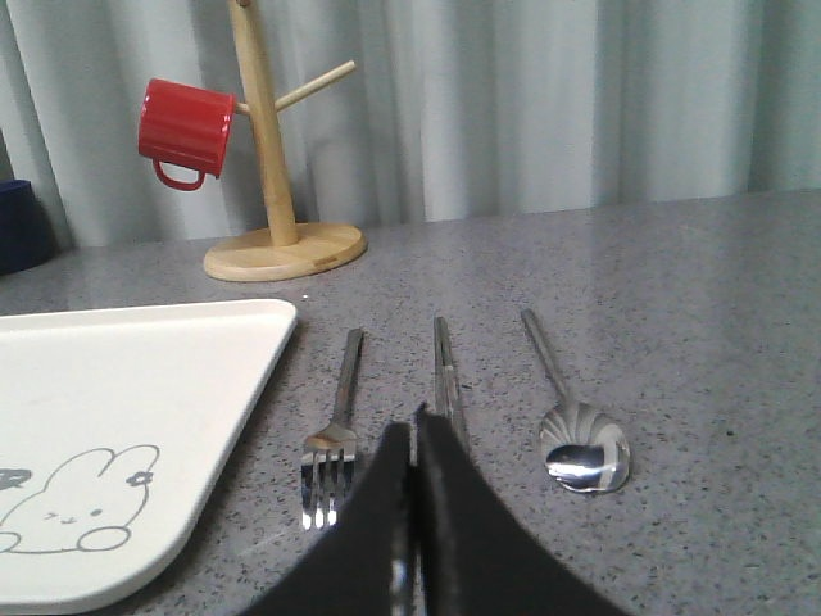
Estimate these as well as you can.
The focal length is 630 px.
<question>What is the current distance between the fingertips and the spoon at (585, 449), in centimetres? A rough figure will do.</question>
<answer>18 centimetres</answer>
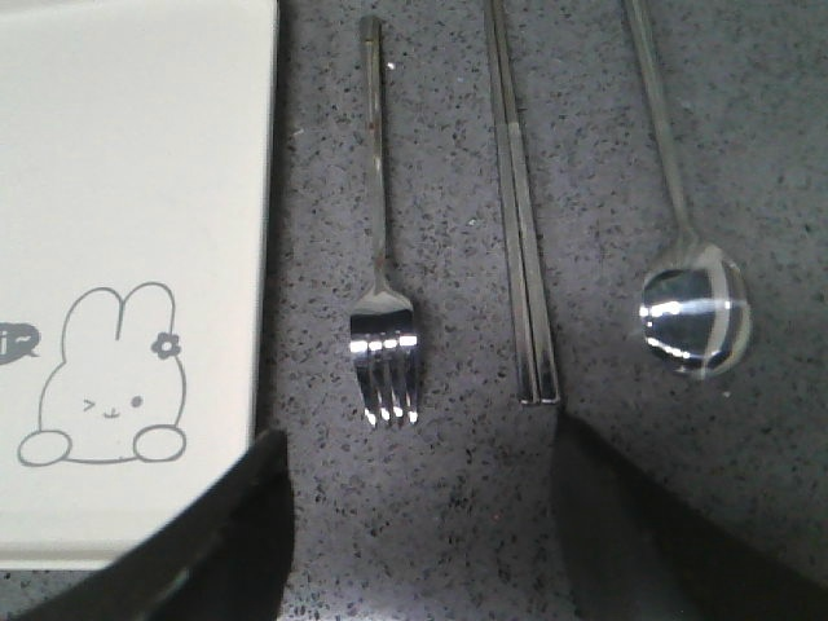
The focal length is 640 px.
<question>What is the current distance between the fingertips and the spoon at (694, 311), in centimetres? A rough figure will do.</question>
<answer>15 centimetres</answer>
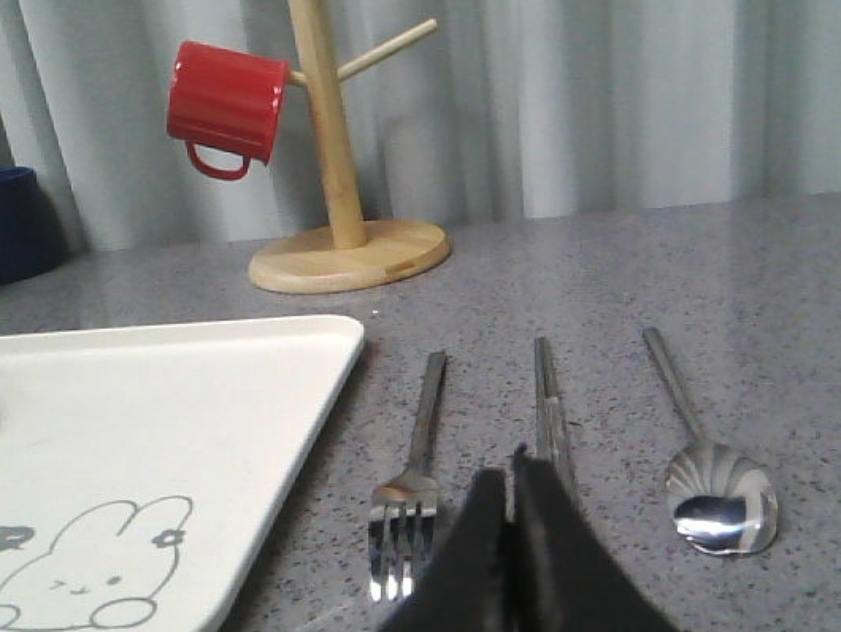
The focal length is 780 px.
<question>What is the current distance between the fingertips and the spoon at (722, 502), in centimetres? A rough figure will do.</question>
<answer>17 centimetres</answer>
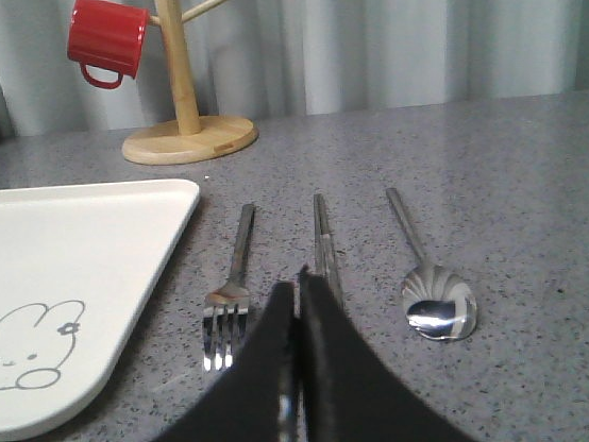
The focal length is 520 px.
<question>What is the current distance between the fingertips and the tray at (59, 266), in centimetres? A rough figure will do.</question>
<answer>29 centimetres</answer>
